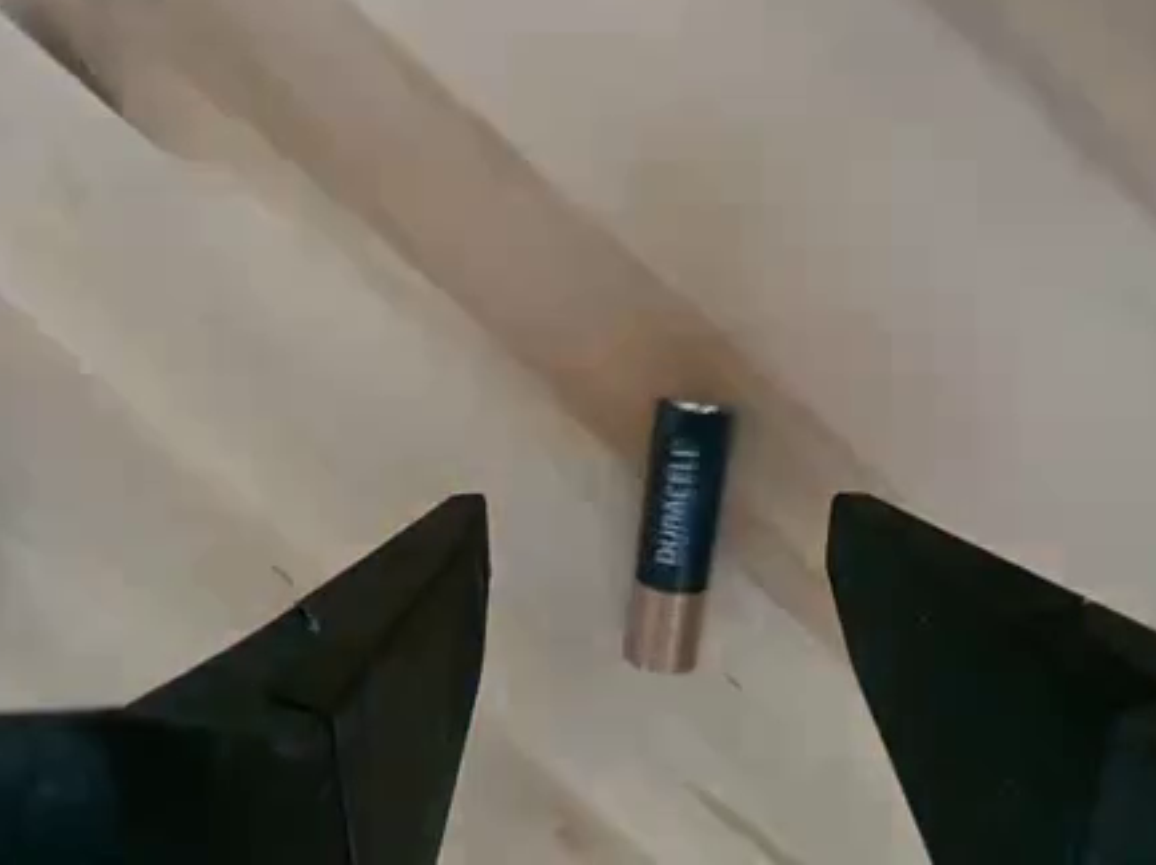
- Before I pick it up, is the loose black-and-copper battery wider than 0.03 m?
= No.
